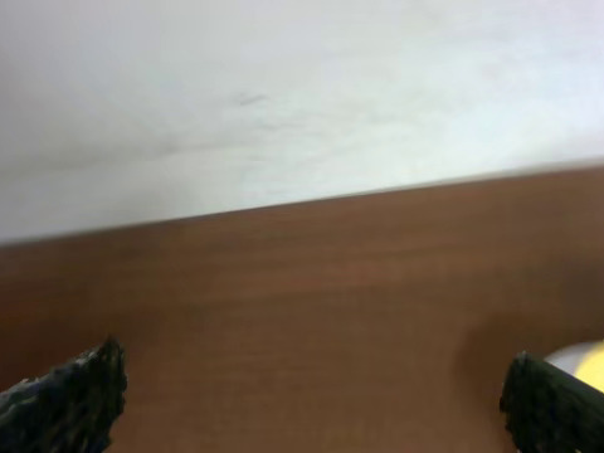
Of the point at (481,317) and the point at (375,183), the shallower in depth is the point at (481,317).
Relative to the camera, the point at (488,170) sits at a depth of 54.2 cm.
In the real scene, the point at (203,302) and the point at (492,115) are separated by 42.0 cm, point to point.
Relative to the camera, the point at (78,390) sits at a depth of 7.9 cm.
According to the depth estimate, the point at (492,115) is 47.7 cm from the camera.
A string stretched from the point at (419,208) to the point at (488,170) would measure 11.0 cm.
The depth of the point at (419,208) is 53.7 cm.
